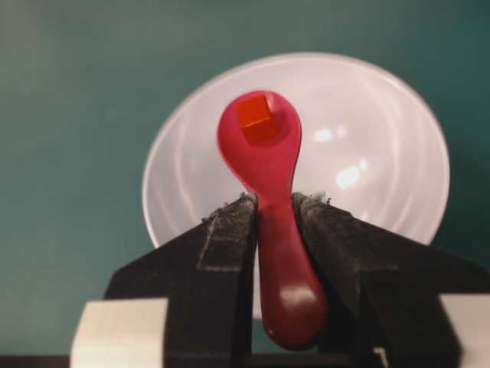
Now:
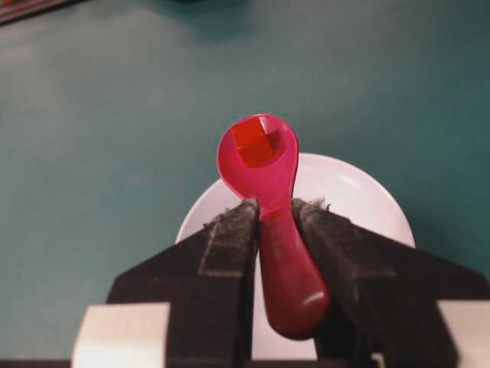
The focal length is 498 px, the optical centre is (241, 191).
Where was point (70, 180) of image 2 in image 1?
[45, 114]
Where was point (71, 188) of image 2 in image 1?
[46, 122]
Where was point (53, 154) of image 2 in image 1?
[30, 88]
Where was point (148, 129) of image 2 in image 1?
[137, 62]
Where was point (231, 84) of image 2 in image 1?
[233, 16]
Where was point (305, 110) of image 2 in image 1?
[315, 39]
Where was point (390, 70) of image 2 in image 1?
out of view
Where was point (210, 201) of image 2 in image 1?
[197, 116]
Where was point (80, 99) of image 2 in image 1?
[65, 33]
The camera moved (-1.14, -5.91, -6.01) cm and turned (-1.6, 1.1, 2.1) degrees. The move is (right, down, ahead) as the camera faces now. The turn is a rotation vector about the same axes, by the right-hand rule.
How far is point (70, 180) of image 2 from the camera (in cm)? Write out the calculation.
Match in image 1: (45, 114)
Lens distortion: small
Corrected for the turn = (45, 114) rotated by (1.6, -1.1, -2.1) degrees = (30, 107)
Parallax in y = 107 - 180 = -73 px
Pixels from centre = 107 - 191 = -84 px
Depth = (focal length * move down - pixels from centre * move ahead) / parallax = (498 * (-5.91) - (-84) * (-6.01)) / (-73) = (-2943.18 - 504.84) / (-73) = -3448.02 / (-73) = 47.2 cm
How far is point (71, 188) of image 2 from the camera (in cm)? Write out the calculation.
Match in image 1: (46, 122)
Lens distortion: small
Corrected for the turn = (46, 122) rotated by (1.6, -1.1, -2.1) degrees = (31, 115)
Parallax in y = 115 - 188 = -73 px
Pixels from centre = 115 - 191 = -76 px
Depth = (focal length * move down - pixels from centre * move ahead) / parallax = (498 * (-5.91) - (-76) * (-6.01)) / (-73) = (-2943.18 - 456.76) / (-73) = -3399.94 / (-73) = 46.6 cm
